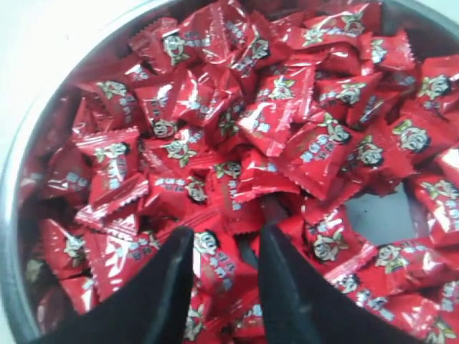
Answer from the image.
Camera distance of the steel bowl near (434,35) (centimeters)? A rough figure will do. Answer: 17 centimeters
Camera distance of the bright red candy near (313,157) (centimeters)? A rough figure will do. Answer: 16 centimeters
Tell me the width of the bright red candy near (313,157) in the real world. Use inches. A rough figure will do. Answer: 1 inch
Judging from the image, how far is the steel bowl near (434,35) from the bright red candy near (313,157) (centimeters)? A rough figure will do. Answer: 9 centimeters
